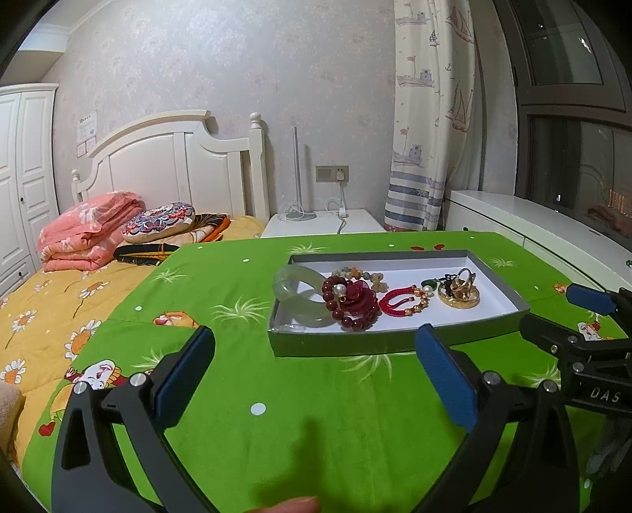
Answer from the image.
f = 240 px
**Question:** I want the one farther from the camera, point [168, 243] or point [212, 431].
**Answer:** Point [168, 243].

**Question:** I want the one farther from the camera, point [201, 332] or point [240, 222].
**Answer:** Point [240, 222].

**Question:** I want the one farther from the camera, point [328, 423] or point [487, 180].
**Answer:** Point [487, 180].

